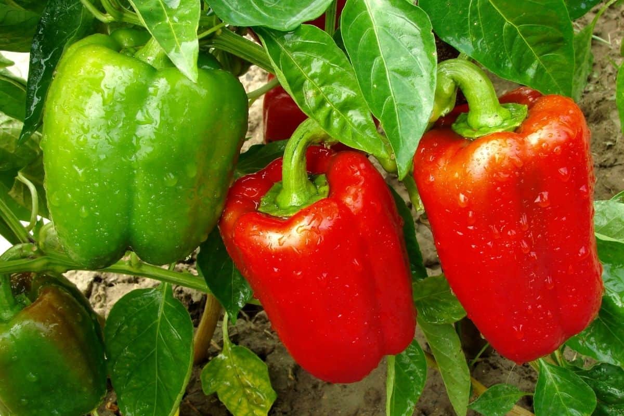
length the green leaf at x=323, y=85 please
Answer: 67 mm
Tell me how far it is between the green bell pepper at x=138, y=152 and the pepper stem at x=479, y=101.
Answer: 138 mm
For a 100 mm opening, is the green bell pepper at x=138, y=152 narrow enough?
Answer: Yes
